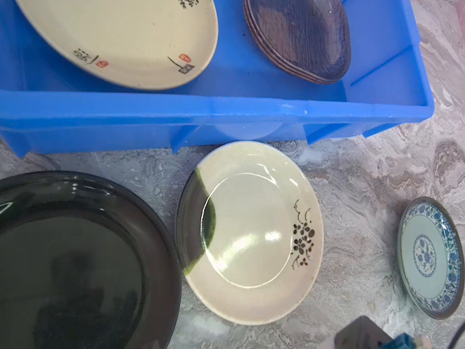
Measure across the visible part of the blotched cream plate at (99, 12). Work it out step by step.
True size ≈ 14.6 cm
Edge pixels: (23, 12), (215, 12)
Size in pixels = 215 − 23 = 192 px
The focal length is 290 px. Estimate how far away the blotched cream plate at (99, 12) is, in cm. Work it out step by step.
Depth = focal length × true size / size in pixels = 290 × 14.6 / 192 = 22.1 cm
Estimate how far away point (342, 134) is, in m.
0.346
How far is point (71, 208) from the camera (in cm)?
19.4
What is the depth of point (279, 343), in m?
0.272
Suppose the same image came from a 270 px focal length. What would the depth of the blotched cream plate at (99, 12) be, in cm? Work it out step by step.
Depth = focal length × true size / size in pixels = 270 × 14.6 / 192 = 20.5 cm
